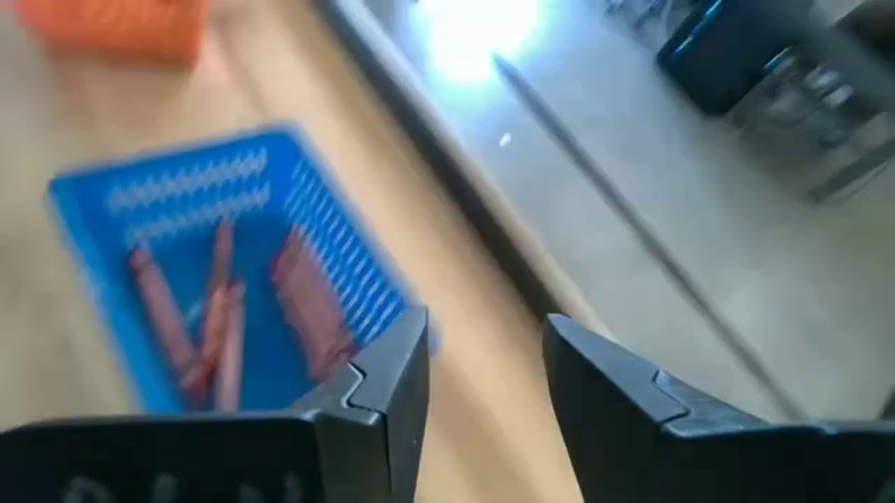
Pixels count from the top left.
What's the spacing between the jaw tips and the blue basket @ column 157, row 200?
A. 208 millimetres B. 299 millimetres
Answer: A
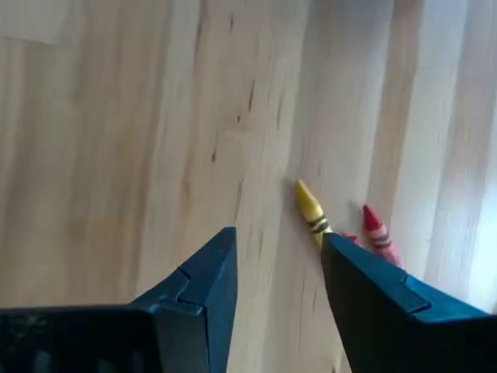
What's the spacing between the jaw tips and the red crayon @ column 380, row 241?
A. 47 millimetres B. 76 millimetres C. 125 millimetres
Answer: B
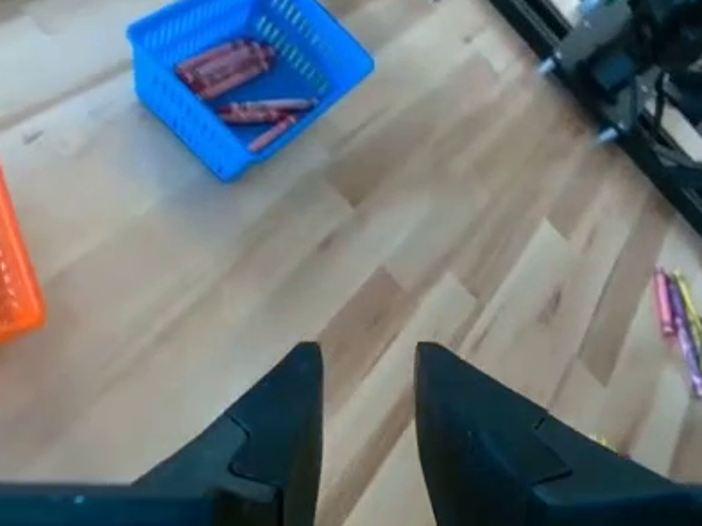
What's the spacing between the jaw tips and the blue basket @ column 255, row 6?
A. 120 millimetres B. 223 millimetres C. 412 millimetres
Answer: C
